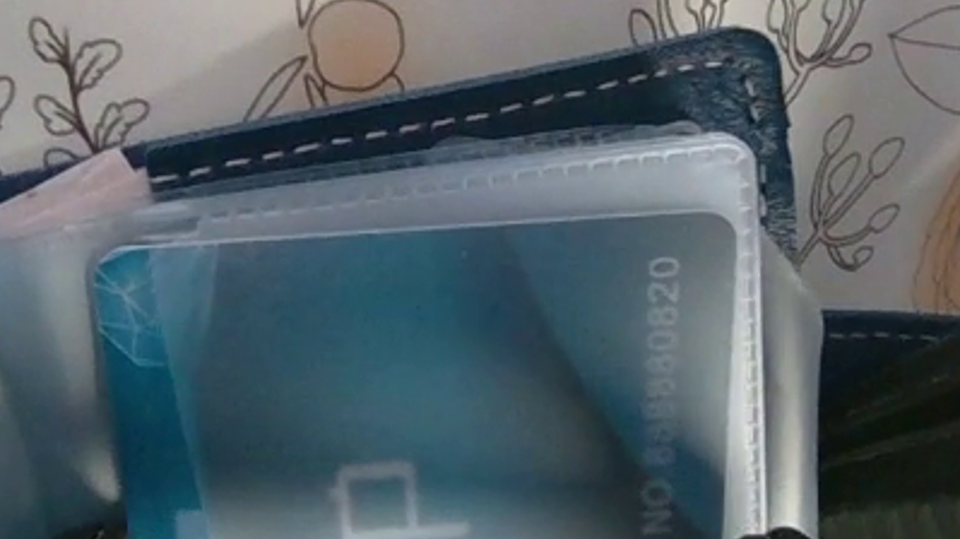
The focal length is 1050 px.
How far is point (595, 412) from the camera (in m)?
0.092
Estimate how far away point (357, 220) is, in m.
0.086
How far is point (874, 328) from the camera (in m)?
0.132
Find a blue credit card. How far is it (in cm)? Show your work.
Position in the image: (412, 403)
Edge pixels: (127, 502), (724, 499)
Size in pixels = √((724 - 127)² + (502 - 499)²) = 597 px
Physical size ≈ 5.3 cm
Depth = focal length · physical size / size in pixels = 1050 · 5.3 / 597 = 9.3 cm
